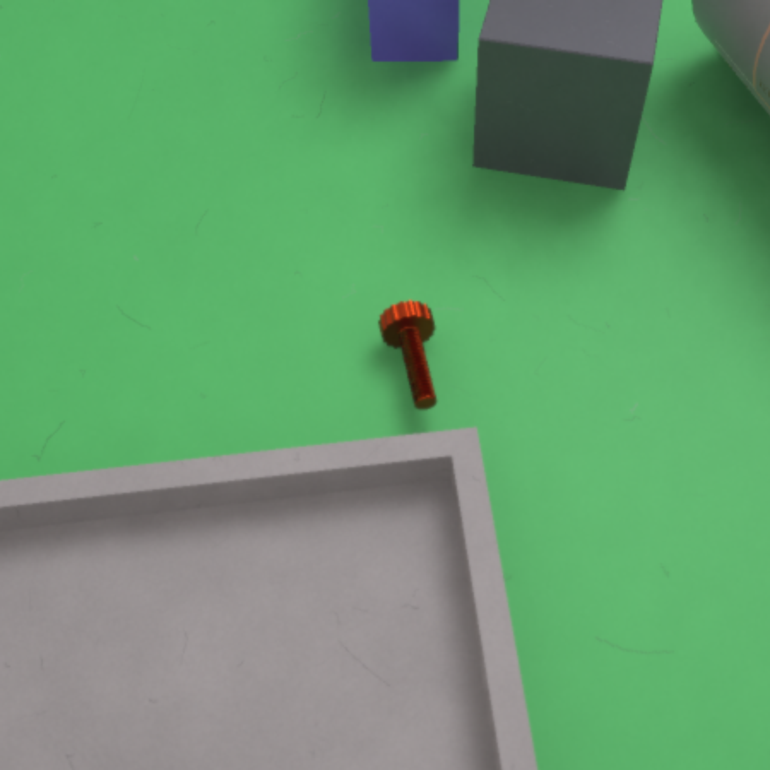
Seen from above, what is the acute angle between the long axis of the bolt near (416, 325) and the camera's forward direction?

Around 7 degrees.

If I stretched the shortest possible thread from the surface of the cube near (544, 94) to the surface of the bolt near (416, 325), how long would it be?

Around 0.062 m.

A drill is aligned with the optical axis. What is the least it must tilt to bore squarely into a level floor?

Around 34 degrees.

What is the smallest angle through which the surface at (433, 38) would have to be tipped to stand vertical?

Around 0 degrees.

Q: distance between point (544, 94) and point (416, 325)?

Around 0.075 m.

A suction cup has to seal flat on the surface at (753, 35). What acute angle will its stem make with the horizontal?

Around 4 degrees.

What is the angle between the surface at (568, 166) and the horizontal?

Around 90 degrees.

